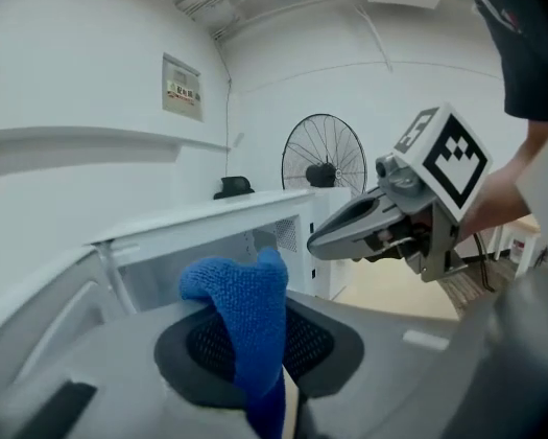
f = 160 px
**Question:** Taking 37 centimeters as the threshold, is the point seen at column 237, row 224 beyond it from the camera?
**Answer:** nope

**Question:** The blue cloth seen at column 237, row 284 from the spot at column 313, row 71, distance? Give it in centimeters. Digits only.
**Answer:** 194.8

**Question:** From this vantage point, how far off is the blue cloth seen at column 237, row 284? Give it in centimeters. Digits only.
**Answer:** 5.9

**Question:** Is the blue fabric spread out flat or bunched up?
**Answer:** It is bunched up and hanging down rather than spread out flat.

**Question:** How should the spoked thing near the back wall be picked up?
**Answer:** Hold it by its outer rim and avoid pressing on the thin spokes so they don't bend.

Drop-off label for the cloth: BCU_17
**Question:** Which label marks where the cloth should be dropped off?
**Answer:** The cloth should be dropped off at BCU_17.

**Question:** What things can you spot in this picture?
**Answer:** Blue cloth, grey gripper with a black-and-white marker, spoked wheel, white cabinet-like box, person's arm

